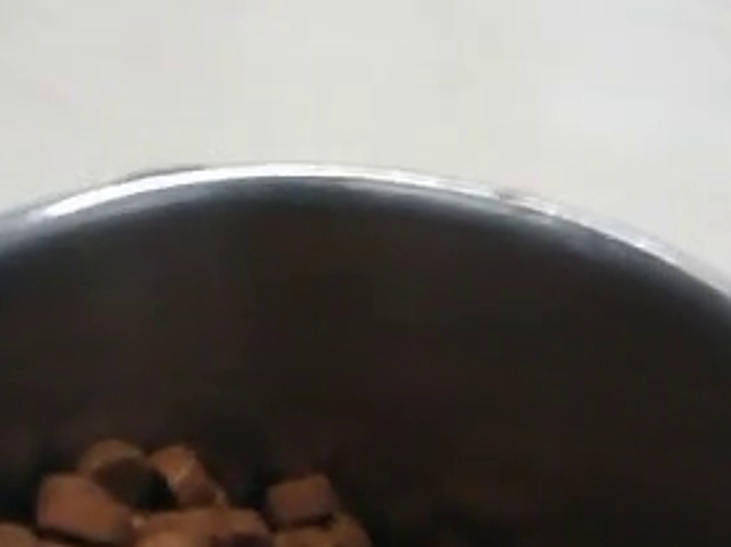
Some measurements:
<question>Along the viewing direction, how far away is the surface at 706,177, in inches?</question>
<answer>11.4 inches.</answer>
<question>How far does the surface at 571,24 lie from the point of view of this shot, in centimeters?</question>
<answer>Approximately 36.3 centimeters.</answer>
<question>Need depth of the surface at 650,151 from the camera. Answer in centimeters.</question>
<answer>It's 29.9 centimeters away.</answer>
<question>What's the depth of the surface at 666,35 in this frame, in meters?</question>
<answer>About 0.357 meters from the camera.</answer>
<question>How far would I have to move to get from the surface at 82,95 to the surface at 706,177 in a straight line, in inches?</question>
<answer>Roughly 5.8 inches.</answer>
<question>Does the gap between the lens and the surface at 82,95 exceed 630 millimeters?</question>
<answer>Nope</answer>
